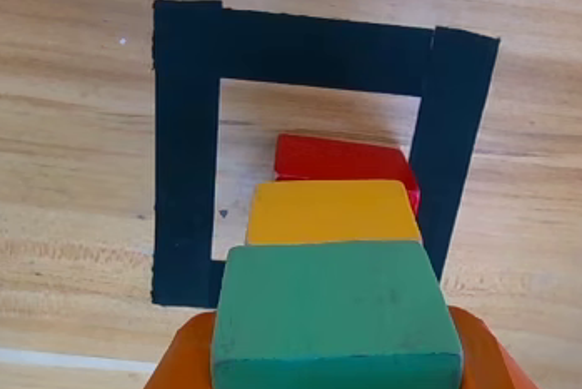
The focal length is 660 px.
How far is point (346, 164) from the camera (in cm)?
19.9
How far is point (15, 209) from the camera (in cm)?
22.3
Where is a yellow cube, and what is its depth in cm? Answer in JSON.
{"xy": [309, 211], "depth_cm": 15.3}
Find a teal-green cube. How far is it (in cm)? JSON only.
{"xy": [339, 349], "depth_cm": 10.9}
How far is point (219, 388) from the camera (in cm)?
11.1
